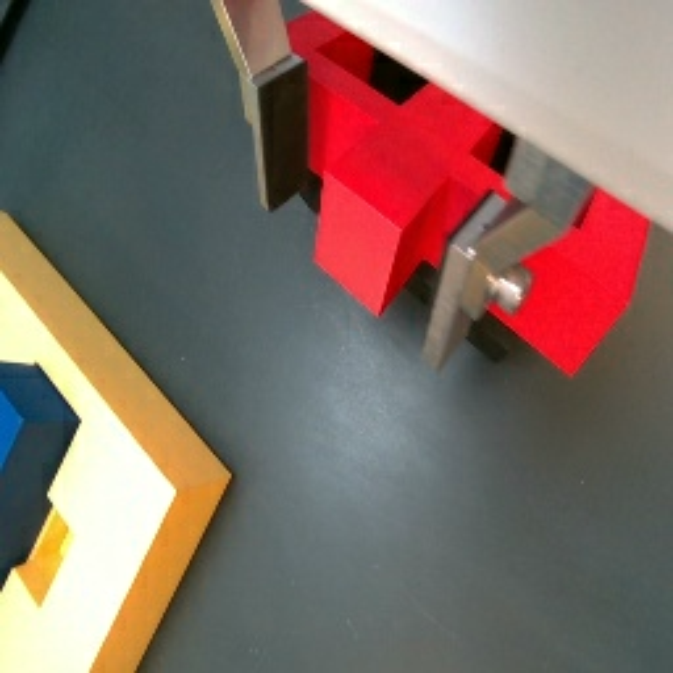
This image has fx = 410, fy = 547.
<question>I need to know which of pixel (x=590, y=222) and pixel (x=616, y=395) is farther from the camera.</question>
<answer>pixel (x=616, y=395)</answer>
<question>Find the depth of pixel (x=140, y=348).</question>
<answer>258 millimeters</answer>
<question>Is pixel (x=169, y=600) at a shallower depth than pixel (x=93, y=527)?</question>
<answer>no</answer>
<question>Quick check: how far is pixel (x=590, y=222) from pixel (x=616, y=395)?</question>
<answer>78 millimeters</answer>
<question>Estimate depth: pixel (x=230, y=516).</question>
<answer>231 millimeters</answer>
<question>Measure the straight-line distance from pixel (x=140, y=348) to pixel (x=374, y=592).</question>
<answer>176 millimeters</answer>
